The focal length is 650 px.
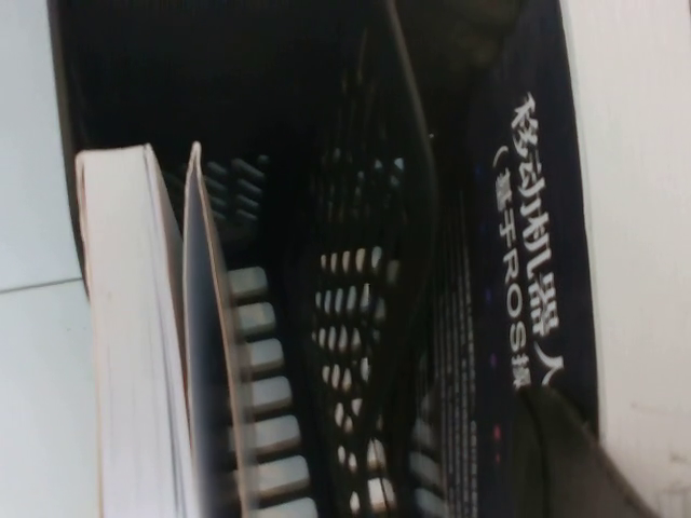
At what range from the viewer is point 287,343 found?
0.41 metres

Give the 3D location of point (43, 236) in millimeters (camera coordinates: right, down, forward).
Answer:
(-187, -23, 414)

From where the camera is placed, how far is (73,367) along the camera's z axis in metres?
0.39

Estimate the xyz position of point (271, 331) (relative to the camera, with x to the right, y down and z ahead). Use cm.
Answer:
(-4.5, 3.7, 41.6)

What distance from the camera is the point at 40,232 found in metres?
0.41

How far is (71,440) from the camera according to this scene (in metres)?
0.38

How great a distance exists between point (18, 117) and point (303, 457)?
0.29m

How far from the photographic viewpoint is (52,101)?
446mm

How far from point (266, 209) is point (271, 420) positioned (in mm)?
132

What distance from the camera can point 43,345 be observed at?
0.39m

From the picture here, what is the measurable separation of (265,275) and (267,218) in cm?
6.7

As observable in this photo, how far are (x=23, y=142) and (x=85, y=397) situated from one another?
0.17m

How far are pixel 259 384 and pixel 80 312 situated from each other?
11.8 cm

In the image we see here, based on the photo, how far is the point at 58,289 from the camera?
1.332ft

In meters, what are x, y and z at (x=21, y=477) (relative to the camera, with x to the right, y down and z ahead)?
(-0.178, 0.113, 0.367)

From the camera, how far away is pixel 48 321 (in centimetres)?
39.8

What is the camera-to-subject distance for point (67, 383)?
0.39 metres

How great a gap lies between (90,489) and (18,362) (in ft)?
0.28
